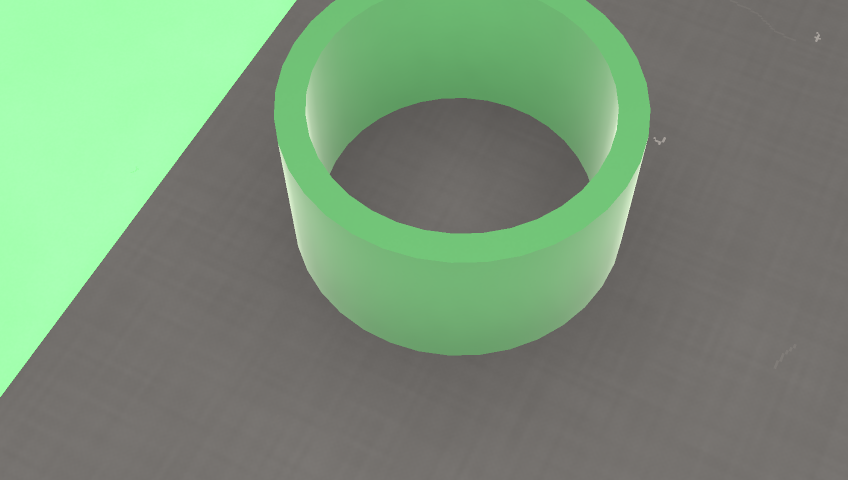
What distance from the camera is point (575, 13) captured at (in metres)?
0.302

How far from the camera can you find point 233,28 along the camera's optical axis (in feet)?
1.197

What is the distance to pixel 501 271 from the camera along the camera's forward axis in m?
0.270

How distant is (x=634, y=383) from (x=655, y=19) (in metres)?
0.123

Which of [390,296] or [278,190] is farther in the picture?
[278,190]

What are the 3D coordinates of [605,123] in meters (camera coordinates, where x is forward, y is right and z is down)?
(0.305, 0.047, -0.030)

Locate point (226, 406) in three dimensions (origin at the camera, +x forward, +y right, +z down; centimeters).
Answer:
(29.9, -5.0, 4.2)

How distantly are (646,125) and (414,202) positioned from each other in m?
0.075

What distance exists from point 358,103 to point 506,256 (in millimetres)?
86

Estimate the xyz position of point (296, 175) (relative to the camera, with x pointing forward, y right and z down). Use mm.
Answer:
(277, -30, -15)

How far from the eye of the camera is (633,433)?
29.4 centimetres

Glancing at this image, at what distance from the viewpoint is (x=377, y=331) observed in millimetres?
306

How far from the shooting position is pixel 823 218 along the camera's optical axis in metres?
0.326

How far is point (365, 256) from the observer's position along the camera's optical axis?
274 mm

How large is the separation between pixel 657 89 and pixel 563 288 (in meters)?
0.089

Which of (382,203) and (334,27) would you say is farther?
(382,203)

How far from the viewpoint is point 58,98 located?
13.84 inches

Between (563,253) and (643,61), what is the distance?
105mm

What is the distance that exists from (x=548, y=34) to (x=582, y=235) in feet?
0.219

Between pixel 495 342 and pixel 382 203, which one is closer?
pixel 495 342

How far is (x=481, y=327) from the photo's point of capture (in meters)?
0.292
